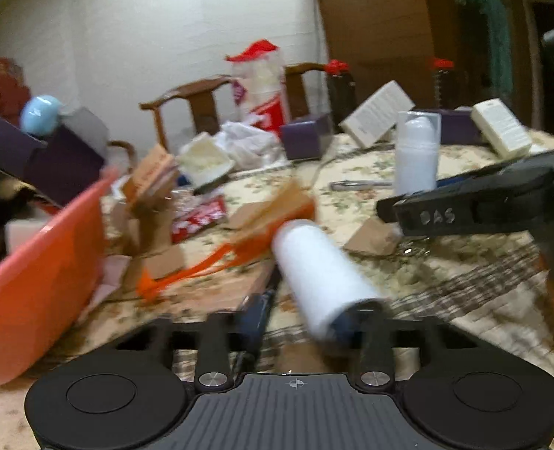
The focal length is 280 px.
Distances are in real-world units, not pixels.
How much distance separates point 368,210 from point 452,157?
8.61 inches

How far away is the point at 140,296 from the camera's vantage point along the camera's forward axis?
0.708ft

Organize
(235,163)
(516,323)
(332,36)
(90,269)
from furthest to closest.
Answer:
(332,36) > (235,163) > (90,269) > (516,323)

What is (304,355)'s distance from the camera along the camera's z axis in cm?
14.4

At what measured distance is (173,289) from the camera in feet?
0.721

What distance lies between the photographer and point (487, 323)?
4.91 inches

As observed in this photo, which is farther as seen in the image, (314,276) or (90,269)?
(90,269)

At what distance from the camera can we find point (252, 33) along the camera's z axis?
1230 millimetres

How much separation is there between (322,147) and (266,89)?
0.221 metres

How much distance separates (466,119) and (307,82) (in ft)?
4.001

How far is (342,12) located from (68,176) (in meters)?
1.522

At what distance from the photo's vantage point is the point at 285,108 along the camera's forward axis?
1.888 ft

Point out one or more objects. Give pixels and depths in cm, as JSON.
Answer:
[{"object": "floral tablecloth", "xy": [468, 315], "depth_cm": 13.5}, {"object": "white cylindrical bottle", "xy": [320, 274], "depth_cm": 13.2}]

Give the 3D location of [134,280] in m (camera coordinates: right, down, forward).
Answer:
(-0.136, 0.052, 0.234)

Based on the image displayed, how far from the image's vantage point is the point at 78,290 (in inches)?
7.18

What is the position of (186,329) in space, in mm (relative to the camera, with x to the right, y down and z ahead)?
(-31, 35, 85)

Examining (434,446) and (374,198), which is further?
(374,198)

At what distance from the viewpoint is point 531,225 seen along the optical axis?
0.226 feet
